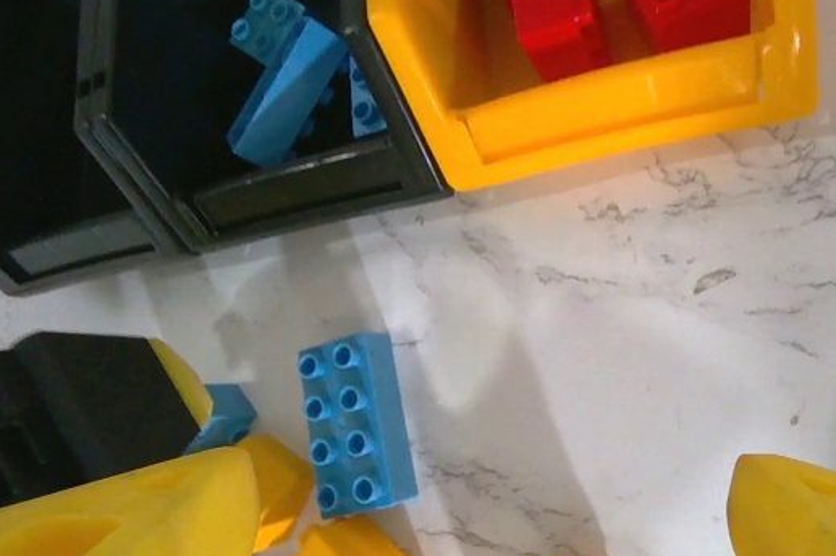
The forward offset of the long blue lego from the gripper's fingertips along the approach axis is 11.5 centimeters.
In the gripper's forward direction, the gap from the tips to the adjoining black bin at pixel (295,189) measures 15.8 centimeters.
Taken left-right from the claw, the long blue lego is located 5.2 centimeters left.
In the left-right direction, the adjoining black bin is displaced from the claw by 7.6 centimeters left.
